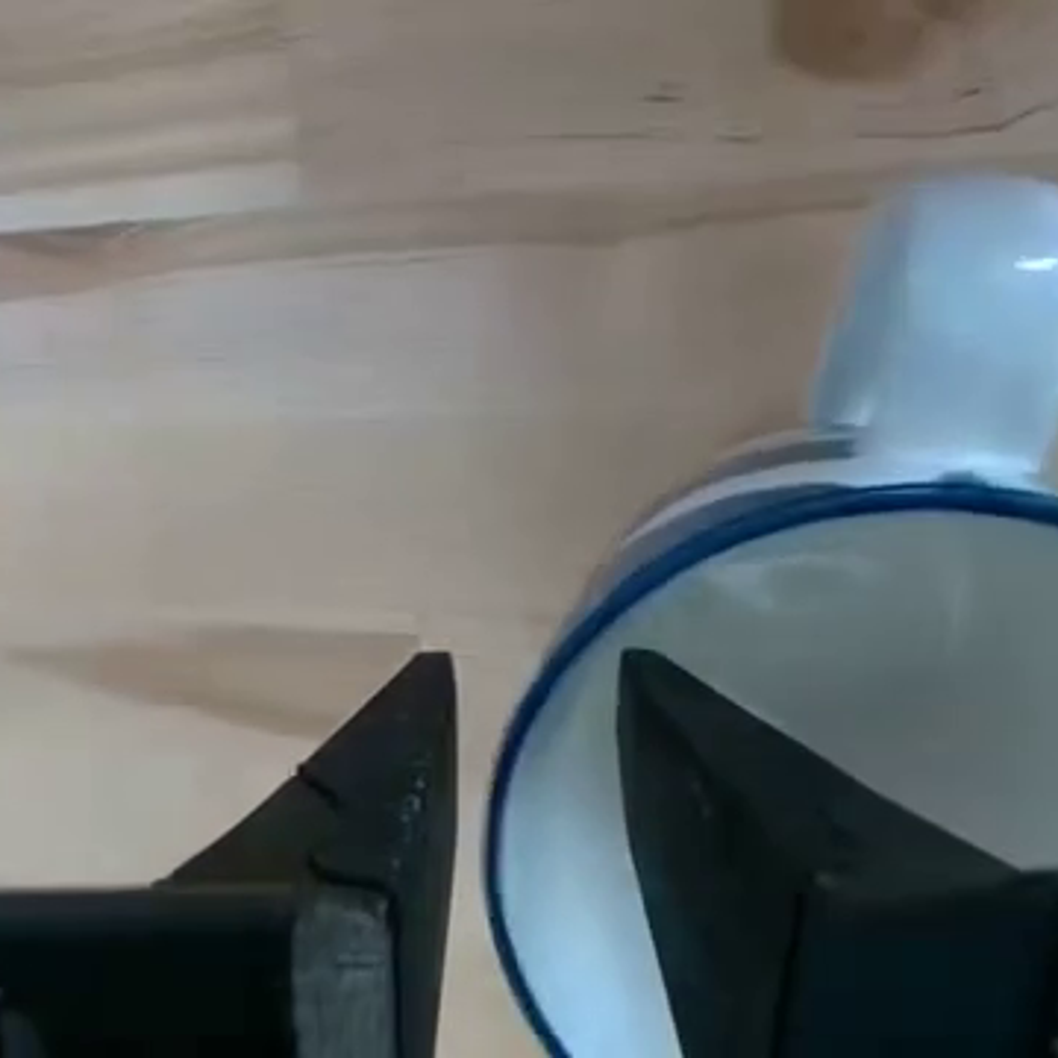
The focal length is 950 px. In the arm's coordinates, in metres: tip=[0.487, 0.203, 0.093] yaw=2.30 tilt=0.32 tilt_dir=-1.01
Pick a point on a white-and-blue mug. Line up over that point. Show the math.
White-and-blue mug: pixel (1024, 659)
Where the gripper would land: (541, 690)
Gap right in the picture ≈ 0.049 m
Gap up in the picture ≈ 0.008 m
Picture right, in the arm's axes = (cos(yaw), sin(yaw)) = (cos(2.30), sin(2.30)) = (-0.666, 0.746)
Picture up, in the arm's axes = (-sin(yaw), cos(yaw)) = (-0.746, -0.666)
Move = gap right × picture right + gap up × picture up = 0.049 × (-0.666, 0.746) + 0.008 × (-0.746, -0.666) = (-0.039, 0.031) m
Goal = tip + move = (0.487, 0.203) + (-0.039, 0.031) = (0.448, 0.234) m
Distance to move = √((-0.039)² + 0.031²) = 0.050 m
Lined up already (within 0.02 m)? 0.050 ≥ 0.02, so no
